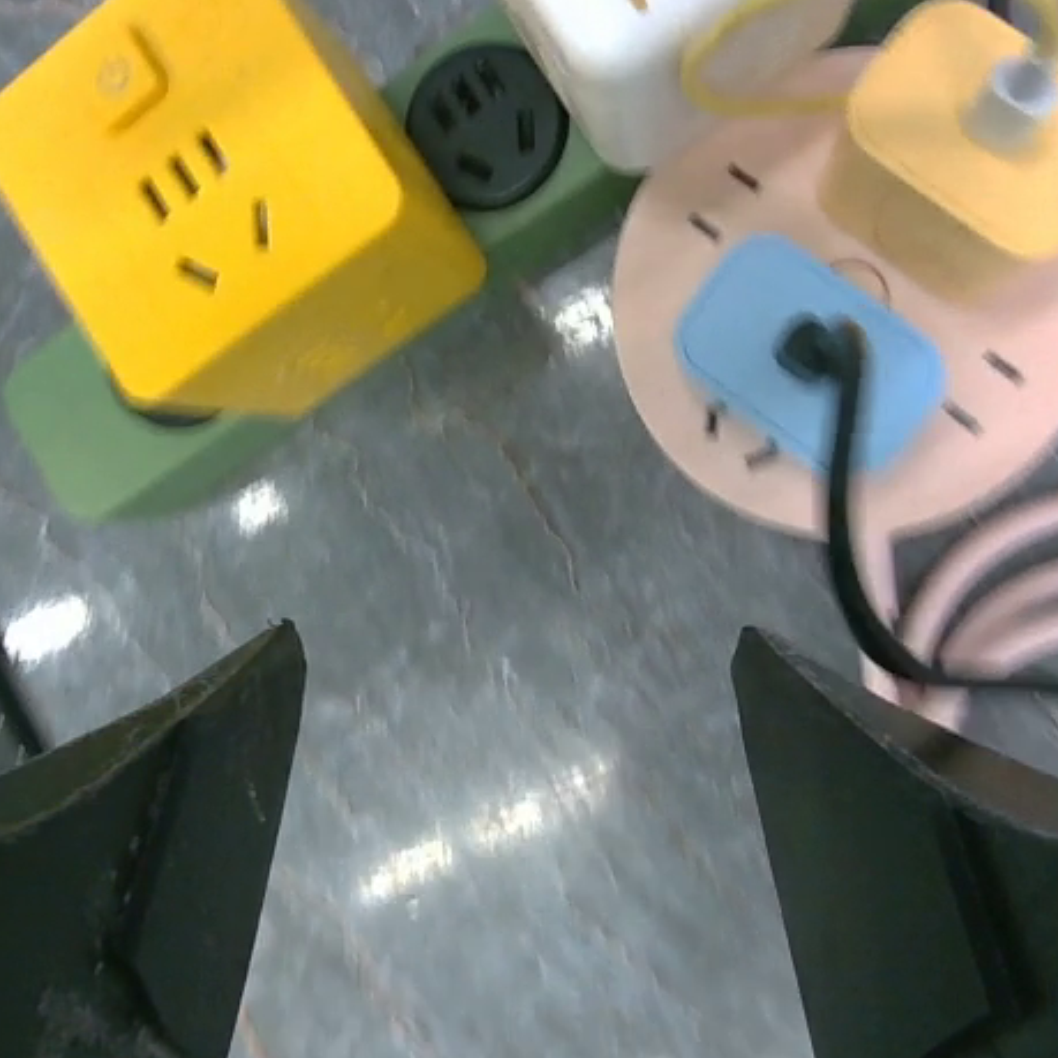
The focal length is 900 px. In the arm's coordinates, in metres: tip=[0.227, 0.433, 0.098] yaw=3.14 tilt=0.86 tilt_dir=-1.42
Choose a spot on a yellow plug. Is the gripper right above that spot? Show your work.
Yellow plug: at (985, 146)
Where the gripper would land: (577, 601)
Error right in the picture ≈ 0.075 m
Error up in the picture ≈ 0.080 m
Picture right, in the arm's axes = (cos(yaw), sin(yaw)) = (cos(3.14), sin(3.14)) = (-1.000, 0.002)
Picture up, in the arm's axes = (-sin(yaw), cos(yaw)) = (-0.002, -1.000)
Move = error right * picture right + error up * picture up = 0.075 * (-1.000, 0.002) + 0.080 * (-0.002, -1.000) = (-0.075, -0.080) m
New position = tip + move = (0.227, 0.433) + (-0.075, -0.080) = (0.152, 0.353) m
Distance to move = sqrt((-0.075)^2 + (-0.080)^2) = 0.110 m
Lined up (within 0.02 m)? 0.110 >= 0.02, so no
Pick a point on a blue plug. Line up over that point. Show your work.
Blue plug: at (800, 365)
Where the gripper would land: (577, 601)
Error right in the picture ≈ 0.046 m
Error up in the picture ≈ 0.046 m
Picture right, in the arm's axes = (cos(yaw), sin(yaw)) = (cos(3.14), sin(3.14)) = (-1.000, 0.002)
Picture up, in the arm's axes = (-sin(yaw), cos(yaw)) = (-0.002, -1.000)
Move = error right * picture right + error up * picture up = 0.046 * (-1.000, 0.002) + 0.046 * (-0.002, -1.000) = (-0.046, -0.046) m
New position = tip + move = (0.227, 0.433) + (-0.046, -0.046) = (0.181, 0.387) m
Distance to move = sqrt((-0.046)^2 + (-0.046)^2) = 0.065 m
Lined up before the move (within 0.02 m)? 0.065 >= 0.02, so no
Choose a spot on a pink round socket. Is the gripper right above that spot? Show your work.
Pink round socket: at (674, 250)
Where the gripper would land: (577, 601)
Error right in the picture ≈ 0.026 m
Error up in the picture ≈ 0.079 m
Picture right, in the arm's axes = (cos(yaw), sin(yaw)) = (cos(3.14), sin(3.14)) = (-1.000, 0.002)
Picture up, in the arm's axes = (-sin(yaw), cos(yaw)) = (-0.002, -1.000)
Move = error right * picture right + error up * picture up = 0.026 * (-1.000, 0.002) + 0.079 * (-0.002, -1.000) = (-0.026, -0.079) m
New position = tip + move = (0.227, 0.433) + (-0.026, -0.079) = (0.201, 0.354) m
Distance to move = sqrt((-0.026)^2 + (-0.079)^2) = 0.083 m
Lined up (within 0.02 m)? 0.083 >= 0.02, so no
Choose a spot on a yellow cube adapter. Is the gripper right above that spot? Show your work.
Yellow cube adapter: at (224, 192)
Where the gripper would land: (577, 601)
Error right in the picture ≈ -0.046 m
Error up in the picture ≈ 0.076 m
Picture right, in the arm's axes = (cos(yaw), sin(yaw)) = (cos(3.14), sin(3.14)) = (-1.000, 0.002)
Picture up, in the arm's axes = (-sin(yaw), cos(yaw)) = (-0.002, -1.000)
Move = error right * picture right + error up * picture up = -0.046 * (-1.000, 0.002) + 0.076 * (-0.002, -1.000) = (0.046, -0.076) m
New position = tip + move = (0.227, 0.433) + (0.046, -0.076) = (0.273, 0.357) m
Distance to move = sqrt(0.046^2 + (-0.076)^2) = 0.089 m
Lined up (within 0.02 m)? 0.089 >= 0.02, so no
